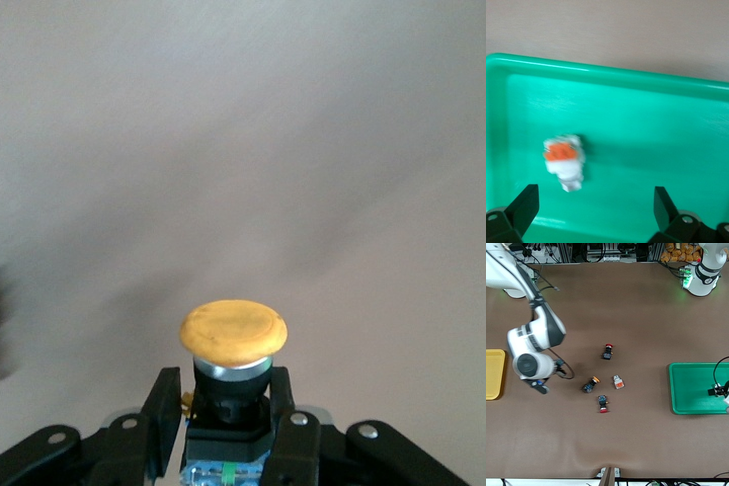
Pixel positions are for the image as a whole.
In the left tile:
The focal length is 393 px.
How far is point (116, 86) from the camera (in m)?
0.217
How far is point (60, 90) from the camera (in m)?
0.212
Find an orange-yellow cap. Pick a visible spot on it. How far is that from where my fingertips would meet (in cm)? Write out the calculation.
Where the fingertips would meet: at (223, 387), depth ≈ 16.4 cm
Orange-yellow cap: at (232, 332), depth ≈ 13.7 cm
Forward = object depth - fingertip depth = 13.7 - 16.4 = -2.7 cm
Right of the fingertips ≈ 0.5 cm
Down from the fingertips ≈ -2.9 cm
Total distance = √(forward² + right² + down²) = √((-2.7)² + 0.5² + (-2.9)²) = 4.0 cm
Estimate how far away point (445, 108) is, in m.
0.260
